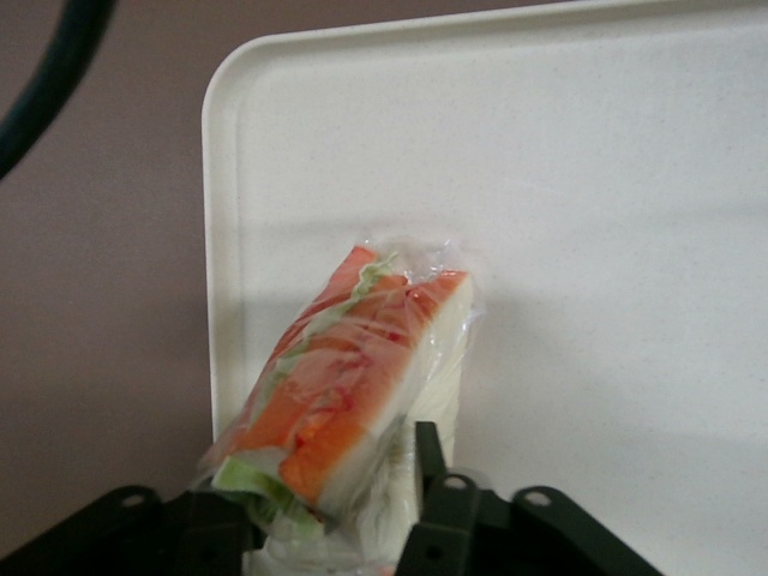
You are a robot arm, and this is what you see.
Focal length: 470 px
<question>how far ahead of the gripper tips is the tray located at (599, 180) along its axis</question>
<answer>3.4 centimeters along the approach axis.</answer>
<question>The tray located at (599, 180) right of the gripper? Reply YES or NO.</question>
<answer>YES.</answer>
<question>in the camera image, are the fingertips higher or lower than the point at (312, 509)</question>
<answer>The fingertips are higher in the camera image.</answer>
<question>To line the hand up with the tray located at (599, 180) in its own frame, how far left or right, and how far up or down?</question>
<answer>Move the gripper 9.6 centimeters right and 9.3 centimeters up.</answer>
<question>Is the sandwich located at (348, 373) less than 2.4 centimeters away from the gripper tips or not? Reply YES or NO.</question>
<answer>NO.</answer>
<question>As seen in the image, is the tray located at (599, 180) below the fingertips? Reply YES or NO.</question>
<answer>NO.</answer>
